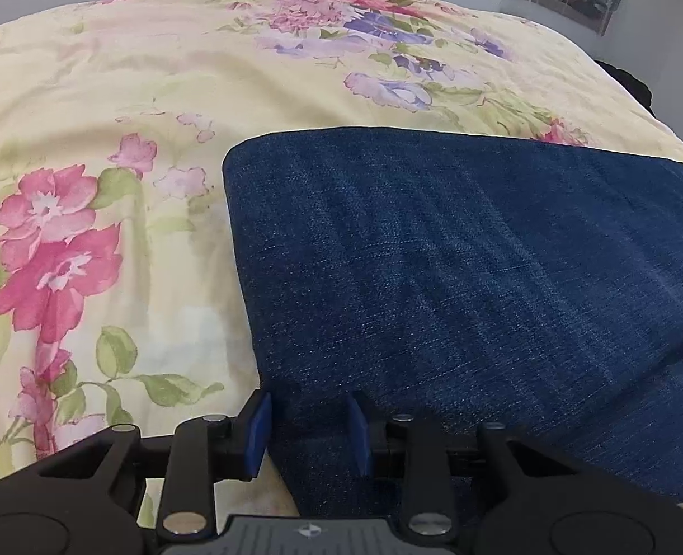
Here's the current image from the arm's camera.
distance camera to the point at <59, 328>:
6.0 inches
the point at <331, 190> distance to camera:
8.2 inches
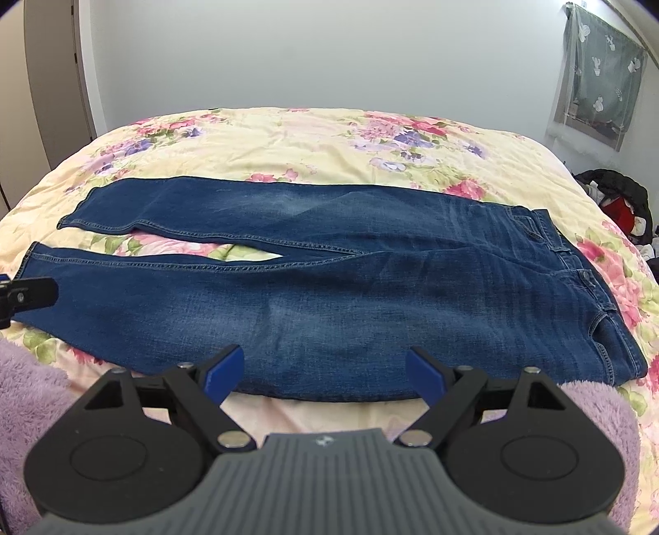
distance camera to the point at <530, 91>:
59.5 inches
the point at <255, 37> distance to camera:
63.4 inches
